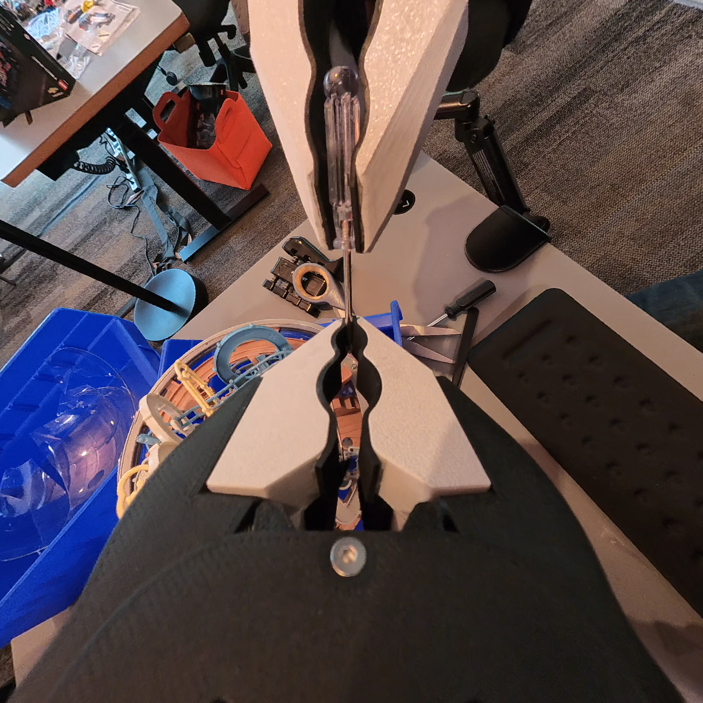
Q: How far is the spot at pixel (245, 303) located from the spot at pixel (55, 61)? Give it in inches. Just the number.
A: 47.7
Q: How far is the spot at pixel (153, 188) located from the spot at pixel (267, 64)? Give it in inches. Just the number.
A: 87.2
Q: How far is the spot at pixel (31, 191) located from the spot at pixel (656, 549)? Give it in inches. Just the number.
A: 140.3
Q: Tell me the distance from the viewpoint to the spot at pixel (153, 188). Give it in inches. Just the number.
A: 69.2
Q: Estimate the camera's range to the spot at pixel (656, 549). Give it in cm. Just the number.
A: 20.3
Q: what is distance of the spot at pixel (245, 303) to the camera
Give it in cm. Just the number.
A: 38.2
